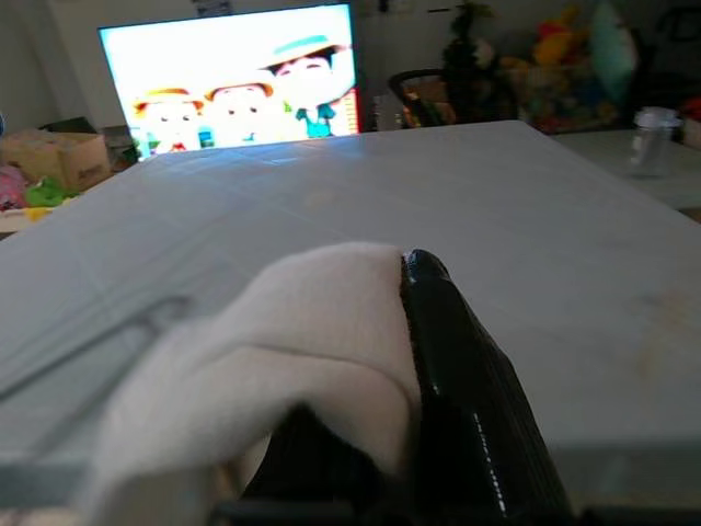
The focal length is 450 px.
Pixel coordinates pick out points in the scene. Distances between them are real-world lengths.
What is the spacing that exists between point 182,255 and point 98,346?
0.429 ft

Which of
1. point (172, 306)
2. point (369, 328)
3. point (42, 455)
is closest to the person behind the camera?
point (369, 328)

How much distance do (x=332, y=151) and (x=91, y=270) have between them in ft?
1.83

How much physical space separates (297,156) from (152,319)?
59.8 centimetres

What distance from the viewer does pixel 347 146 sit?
2.888ft

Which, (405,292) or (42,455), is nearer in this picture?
(405,292)

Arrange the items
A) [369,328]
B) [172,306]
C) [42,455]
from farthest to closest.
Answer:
[172,306] → [42,455] → [369,328]

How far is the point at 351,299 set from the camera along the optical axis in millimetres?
67

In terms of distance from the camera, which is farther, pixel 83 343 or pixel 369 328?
pixel 83 343

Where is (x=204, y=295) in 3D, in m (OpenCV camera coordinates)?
(-0.107, 0.028, 0.328)

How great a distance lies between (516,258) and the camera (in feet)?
1.14

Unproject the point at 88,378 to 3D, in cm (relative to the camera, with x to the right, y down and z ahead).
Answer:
(-15.1, 7.0, 25.8)

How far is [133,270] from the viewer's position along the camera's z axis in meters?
0.38

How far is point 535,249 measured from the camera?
0.36 m

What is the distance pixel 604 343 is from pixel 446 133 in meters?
0.70

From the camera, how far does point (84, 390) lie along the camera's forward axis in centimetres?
24.9

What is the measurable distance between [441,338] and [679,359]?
0.25 m

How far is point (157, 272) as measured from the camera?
0.38 meters

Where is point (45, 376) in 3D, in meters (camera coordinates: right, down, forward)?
(-0.178, 0.070, 0.262)

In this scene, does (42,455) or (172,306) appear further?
(172,306)

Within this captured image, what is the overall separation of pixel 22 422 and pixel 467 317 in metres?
0.26

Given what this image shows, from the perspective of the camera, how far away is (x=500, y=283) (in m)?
0.32

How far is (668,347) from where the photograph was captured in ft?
0.82
